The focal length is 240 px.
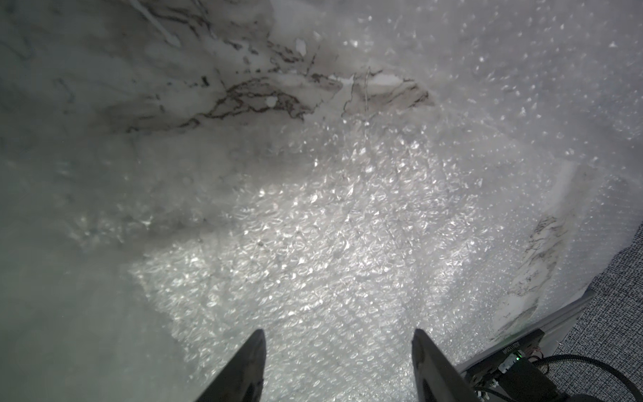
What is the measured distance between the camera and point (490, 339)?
13.44 inches

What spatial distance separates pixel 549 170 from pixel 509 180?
0.060 m

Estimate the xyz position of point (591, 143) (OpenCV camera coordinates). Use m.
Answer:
(0.265, -0.053, 0.221)

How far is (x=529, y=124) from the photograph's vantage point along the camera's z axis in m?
0.174

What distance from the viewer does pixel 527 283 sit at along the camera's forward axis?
306 millimetres

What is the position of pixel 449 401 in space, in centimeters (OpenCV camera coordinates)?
(3.3, 4.8, 5.9)

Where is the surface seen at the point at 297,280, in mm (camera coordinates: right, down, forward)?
(-15, 46, 148)

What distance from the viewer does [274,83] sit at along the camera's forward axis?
101 mm

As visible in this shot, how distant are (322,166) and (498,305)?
31.9 centimetres

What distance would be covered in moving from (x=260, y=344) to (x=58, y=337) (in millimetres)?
92

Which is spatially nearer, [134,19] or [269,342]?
[134,19]

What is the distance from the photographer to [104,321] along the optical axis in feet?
0.370

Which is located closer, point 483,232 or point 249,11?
point 249,11

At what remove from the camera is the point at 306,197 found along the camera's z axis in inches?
5.01

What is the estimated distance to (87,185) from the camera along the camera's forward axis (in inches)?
3.60

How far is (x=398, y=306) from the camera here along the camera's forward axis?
7.89 inches

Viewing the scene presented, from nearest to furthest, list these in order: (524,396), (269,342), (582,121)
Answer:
(269,342) → (582,121) → (524,396)

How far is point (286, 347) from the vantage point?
6.59 inches

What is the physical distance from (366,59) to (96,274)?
147 mm

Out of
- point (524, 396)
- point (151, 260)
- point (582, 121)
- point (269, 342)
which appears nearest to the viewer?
point (151, 260)

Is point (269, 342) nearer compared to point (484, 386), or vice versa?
point (269, 342)

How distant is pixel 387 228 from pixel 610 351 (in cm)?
71.2

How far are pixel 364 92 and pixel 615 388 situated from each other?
824 mm
